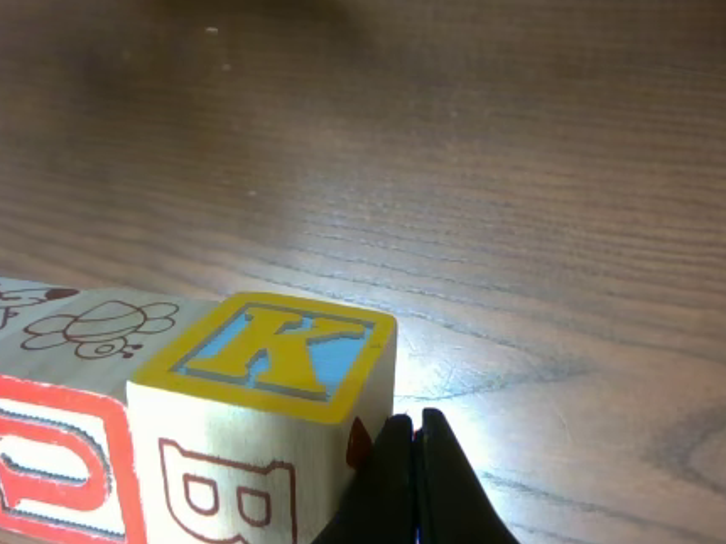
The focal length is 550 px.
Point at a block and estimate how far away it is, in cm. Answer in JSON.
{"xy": [262, 426], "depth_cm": 7.5}
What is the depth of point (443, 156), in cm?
24.1
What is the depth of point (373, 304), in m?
0.255
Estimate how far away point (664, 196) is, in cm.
22.9
